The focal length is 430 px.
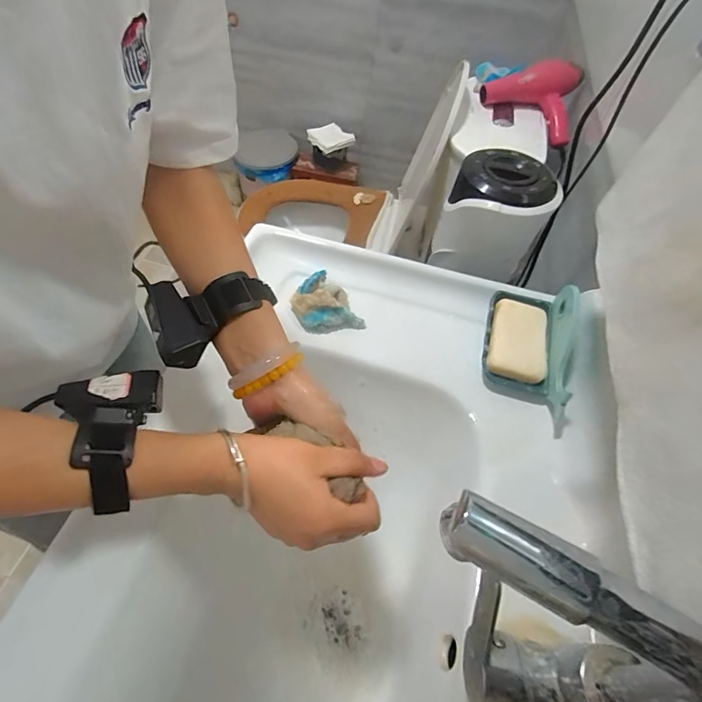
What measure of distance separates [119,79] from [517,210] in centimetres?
45.8

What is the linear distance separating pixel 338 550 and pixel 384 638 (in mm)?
92

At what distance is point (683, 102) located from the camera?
1.093 feet

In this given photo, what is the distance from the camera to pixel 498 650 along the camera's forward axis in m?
0.30

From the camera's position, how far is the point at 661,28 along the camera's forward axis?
43.3cm

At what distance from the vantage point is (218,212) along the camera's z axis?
34.0 cm

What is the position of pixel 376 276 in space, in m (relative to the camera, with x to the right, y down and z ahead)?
(0.031, -0.107, 0.589)

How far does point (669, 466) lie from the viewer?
265 millimetres

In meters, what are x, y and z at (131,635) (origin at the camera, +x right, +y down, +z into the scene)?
(-0.185, 0.234, 0.363)

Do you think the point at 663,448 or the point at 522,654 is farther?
the point at 522,654

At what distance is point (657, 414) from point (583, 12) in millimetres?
1323

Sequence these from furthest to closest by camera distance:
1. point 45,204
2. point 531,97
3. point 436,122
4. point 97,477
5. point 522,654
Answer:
1. point 436,122
2. point 531,97
3. point 522,654
4. point 97,477
5. point 45,204

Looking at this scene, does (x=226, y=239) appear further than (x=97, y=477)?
Yes

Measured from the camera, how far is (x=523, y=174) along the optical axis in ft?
1.87

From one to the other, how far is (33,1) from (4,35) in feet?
0.07

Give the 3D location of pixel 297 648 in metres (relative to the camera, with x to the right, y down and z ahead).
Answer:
(-0.057, 0.294, 0.454)

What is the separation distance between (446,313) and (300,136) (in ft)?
4.51

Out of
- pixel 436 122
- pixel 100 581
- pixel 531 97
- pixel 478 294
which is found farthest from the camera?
pixel 436 122

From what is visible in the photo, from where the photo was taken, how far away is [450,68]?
141.1 centimetres

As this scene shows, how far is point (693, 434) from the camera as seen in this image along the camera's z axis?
256 millimetres

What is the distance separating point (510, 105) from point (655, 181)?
669 millimetres

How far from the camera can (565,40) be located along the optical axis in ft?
3.82

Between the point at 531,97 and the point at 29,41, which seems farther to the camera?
the point at 531,97
